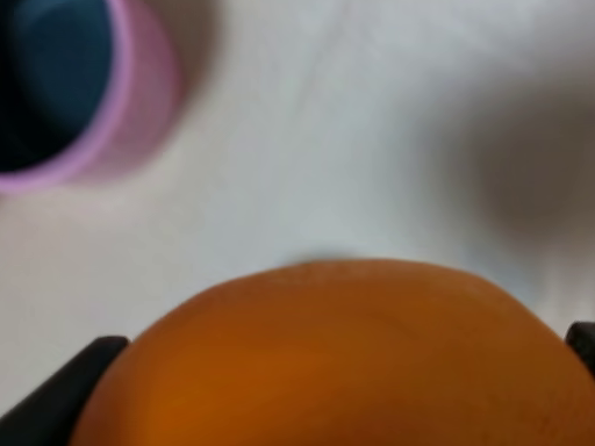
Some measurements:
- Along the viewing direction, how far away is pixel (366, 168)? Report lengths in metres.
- around 0.261 m
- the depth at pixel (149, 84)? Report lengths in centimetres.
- around 25.4 cm
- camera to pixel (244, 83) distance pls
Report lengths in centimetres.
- around 26.7 cm
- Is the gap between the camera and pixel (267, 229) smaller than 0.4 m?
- yes
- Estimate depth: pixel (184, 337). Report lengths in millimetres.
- around 86 mm
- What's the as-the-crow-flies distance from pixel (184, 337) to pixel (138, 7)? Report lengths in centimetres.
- around 18.5 cm
